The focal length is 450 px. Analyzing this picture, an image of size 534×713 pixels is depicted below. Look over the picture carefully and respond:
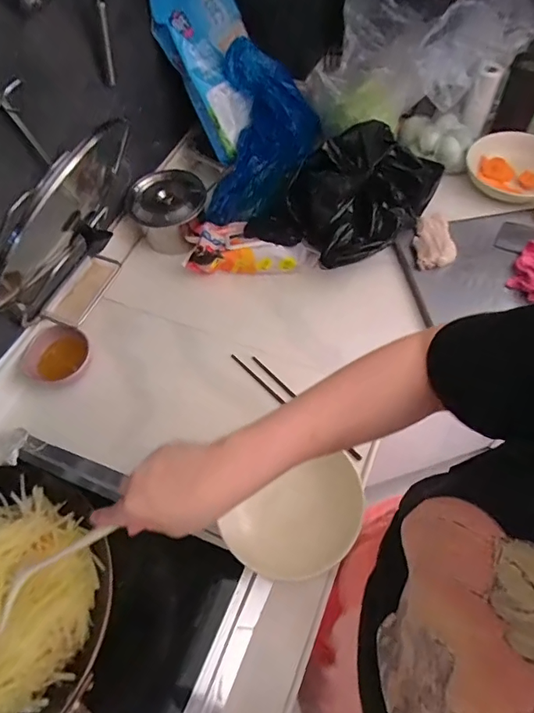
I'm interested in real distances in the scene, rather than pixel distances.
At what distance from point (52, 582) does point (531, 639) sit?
50.3cm

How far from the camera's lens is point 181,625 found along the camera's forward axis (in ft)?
2.311

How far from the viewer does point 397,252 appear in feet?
2.756

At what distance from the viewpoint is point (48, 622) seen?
1.692 feet

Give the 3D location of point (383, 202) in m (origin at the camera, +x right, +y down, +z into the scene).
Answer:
(0.207, -0.274, 0.807)

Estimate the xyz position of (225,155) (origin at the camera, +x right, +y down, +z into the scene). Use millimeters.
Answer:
(-89, -427, 970)

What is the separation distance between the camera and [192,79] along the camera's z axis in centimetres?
88.3

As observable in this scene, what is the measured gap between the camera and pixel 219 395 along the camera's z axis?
2.519ft

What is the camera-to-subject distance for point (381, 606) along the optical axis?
42.6 centimetres

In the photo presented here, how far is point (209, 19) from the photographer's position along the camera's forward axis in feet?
3.118

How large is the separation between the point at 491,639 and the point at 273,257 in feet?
2.293

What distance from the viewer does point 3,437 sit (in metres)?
0.739

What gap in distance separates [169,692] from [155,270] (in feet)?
2.229

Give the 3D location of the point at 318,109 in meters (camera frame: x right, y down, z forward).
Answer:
(0.108, -0.514, 0.946)

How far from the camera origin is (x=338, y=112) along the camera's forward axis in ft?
2.952

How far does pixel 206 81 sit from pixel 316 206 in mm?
338

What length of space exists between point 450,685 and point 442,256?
0.726m

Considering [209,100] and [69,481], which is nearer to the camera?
[69,481]

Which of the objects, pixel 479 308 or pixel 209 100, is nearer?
pixel 479 308

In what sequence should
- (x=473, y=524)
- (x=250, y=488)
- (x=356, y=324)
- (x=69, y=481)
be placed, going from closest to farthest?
(x=473, y=524), (x=250, y=488), (x=69, y=481), (x=356, y=324)

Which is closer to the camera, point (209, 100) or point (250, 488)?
point (250, 488)

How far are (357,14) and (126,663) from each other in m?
1.195

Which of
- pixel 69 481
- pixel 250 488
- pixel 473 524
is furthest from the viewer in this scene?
pixel 69 481
